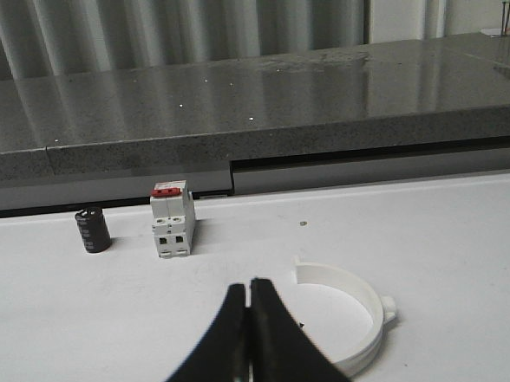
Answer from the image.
Input: Compared with the jaws, is the small black cylinder on the left or the right?
Output: left
Input: Does the TCP fall short of the small black cylinder after 0.67 metres along its heading? Answer yes or no.
Output: no
